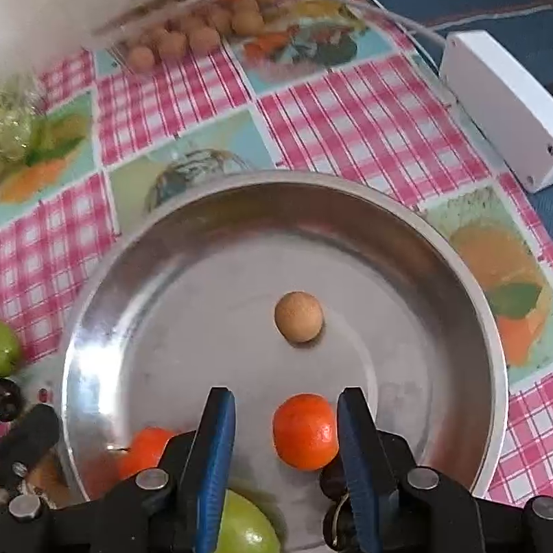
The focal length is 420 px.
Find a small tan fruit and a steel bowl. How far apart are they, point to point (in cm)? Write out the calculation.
Small tan fruit: at (298, 317), depth: about 21.3 cm
Steel bowl: at (463, 288), depth: about 19.2 cm
Difference across the image: about 8.1 cm
Depth difference = 21.3 - 19.2 = 2.1 cm
Straight-line distance = sqrt(difference across the image^2 + depth difference^2) = sqrt(8.1^2 + 2.1^2) = 8.4 cm
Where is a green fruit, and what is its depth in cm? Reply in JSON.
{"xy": [245, 532], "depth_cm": 17.6}
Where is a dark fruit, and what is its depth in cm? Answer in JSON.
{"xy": [334, 481], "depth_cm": 18.6}
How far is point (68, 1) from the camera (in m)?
0.313
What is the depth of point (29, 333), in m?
0.264
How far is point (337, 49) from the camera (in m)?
0.291
